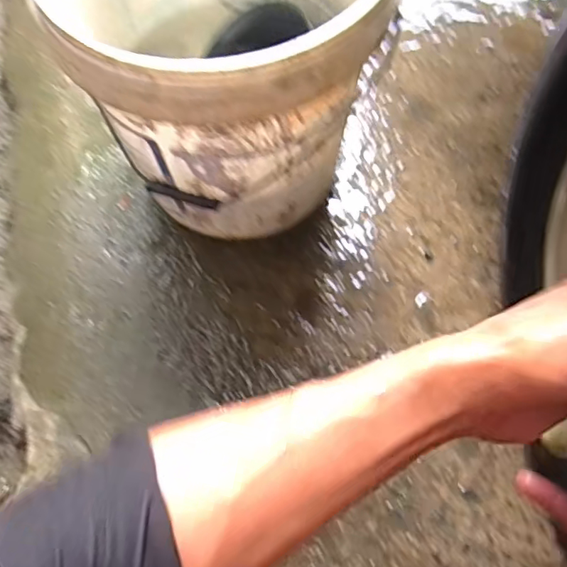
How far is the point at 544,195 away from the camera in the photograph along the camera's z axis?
48.3cm

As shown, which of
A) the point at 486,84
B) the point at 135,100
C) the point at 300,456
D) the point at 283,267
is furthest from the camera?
the point at 486,84

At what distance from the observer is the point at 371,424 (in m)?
0.251

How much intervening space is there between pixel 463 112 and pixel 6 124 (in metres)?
0.698

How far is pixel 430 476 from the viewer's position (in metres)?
0.565

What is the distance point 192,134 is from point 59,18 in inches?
5.35

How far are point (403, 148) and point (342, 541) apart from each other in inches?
18.47

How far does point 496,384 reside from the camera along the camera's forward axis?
252 mm

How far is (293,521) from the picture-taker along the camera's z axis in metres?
0.244

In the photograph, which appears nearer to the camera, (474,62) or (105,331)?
(105,331)

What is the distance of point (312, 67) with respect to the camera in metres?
0.363

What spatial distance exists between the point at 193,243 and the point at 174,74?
31.4 centimetres

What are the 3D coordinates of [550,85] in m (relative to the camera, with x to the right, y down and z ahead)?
(0.216, -0.161, 0.435)

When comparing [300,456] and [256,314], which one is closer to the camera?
[300,456]

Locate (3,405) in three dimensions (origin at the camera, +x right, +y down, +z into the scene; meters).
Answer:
(-0.345, 0.148, 0.653)

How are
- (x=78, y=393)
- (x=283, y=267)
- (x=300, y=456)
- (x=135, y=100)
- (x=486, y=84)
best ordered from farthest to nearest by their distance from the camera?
(x=486, y=84)
(x=283, y=267)
(x=78, y=393)
(x=135, y=100)
(x=300, y=456)

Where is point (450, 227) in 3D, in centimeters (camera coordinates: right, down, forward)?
(20.5, -7.1, 66.7)

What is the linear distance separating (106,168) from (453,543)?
1.916 ft

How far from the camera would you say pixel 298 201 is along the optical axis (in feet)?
1.980

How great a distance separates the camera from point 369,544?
1.786ft

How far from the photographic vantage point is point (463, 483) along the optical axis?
1.841 ft
